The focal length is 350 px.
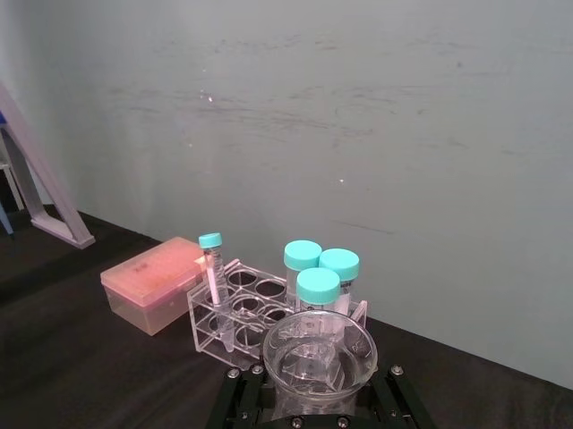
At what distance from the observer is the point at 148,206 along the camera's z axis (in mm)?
1095

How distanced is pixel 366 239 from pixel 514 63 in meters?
0.383

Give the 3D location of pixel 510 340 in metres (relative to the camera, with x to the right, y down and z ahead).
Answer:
(0.408, 0.227, 0.634)

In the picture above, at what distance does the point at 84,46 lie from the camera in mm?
972

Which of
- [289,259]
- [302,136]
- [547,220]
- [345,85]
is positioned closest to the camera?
[289,259]

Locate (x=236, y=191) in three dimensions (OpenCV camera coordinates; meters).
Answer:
(-0.120, -0.058, 0.865)

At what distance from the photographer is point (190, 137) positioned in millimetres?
881

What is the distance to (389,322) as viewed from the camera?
76.2 cm

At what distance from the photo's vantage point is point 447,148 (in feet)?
1.882

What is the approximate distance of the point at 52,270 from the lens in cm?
52.3

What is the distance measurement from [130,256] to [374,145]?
1.501 ft

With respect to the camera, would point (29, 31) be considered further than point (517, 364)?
Yes

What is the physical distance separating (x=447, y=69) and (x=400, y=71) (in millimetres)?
70

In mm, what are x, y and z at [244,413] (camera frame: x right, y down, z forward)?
(-13, 65, 114)

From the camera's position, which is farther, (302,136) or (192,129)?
(192,129)

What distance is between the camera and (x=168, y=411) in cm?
31.4

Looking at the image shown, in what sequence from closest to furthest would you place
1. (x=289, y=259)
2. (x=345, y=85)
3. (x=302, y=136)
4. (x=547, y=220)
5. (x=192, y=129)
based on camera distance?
(x=289, y=259), (x=547, y=220), (x=345, y=85), (x=302, y=136), (x=192, y=129)

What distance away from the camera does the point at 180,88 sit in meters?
0.838

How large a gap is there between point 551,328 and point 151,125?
98.3 centimetres

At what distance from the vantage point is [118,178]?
44.33 inches

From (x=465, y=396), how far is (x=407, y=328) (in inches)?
17.23

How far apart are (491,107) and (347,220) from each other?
321 mm

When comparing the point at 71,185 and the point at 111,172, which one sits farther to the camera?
the point at 71,185
